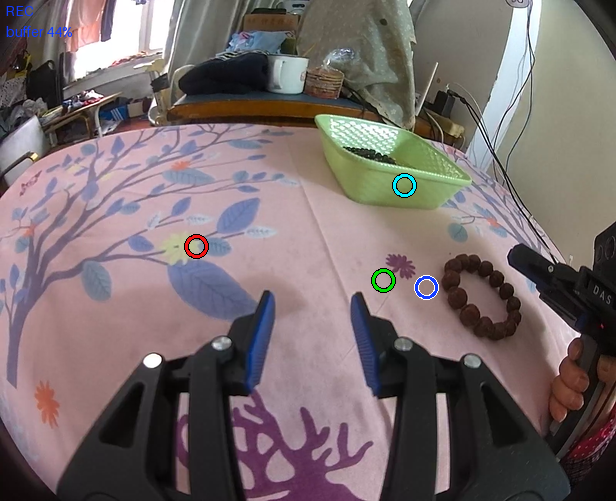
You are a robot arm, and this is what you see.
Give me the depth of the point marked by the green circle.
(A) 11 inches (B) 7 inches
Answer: (B) 7 inches
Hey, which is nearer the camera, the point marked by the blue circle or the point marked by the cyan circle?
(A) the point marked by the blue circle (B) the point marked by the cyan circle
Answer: (A) the point marked by the blue circle
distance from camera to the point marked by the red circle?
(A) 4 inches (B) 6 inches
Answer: (B) 6 inches
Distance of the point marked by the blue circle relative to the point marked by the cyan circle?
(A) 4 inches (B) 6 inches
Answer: (A) 4 inches
